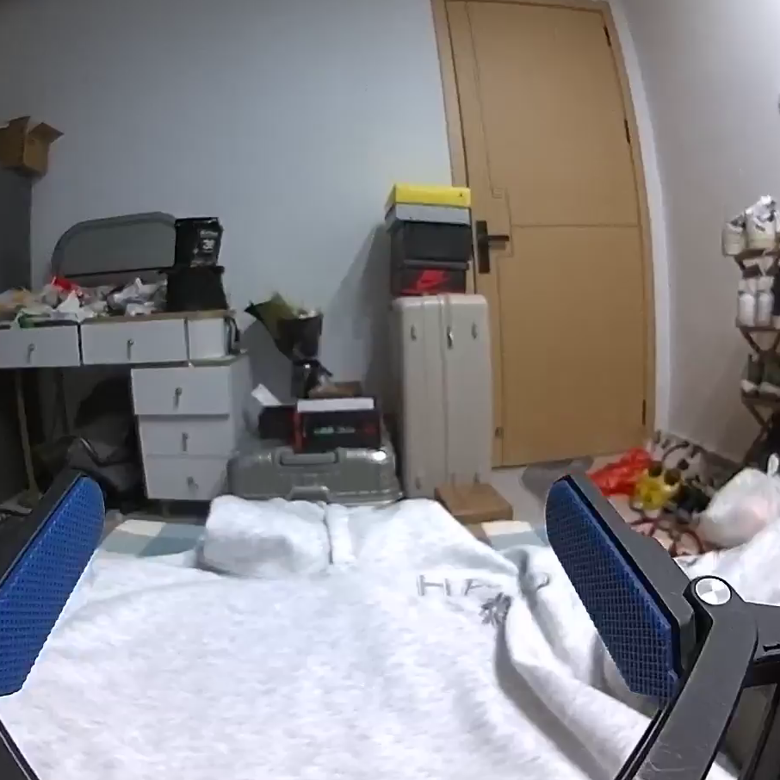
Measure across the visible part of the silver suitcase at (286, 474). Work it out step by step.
True size: about 44.9 cm
Edge pixels: (227, 476), (396, 472)
Size in pixels = sqrt((396 - 227)^2 + (476 - 472)^2) = 169 px
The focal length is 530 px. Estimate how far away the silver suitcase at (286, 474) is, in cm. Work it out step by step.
Depth = focal length * true size / size in pixels = 530 * 44.9 / 169 = 140.8 cm
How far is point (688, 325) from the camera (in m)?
1.76
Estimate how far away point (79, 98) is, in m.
1.99
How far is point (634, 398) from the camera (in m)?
1.96
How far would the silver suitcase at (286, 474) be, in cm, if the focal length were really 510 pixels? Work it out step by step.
Depth = focal length * true size / size in pixels = 510 * 44.9 / 169 = 135.5 cm
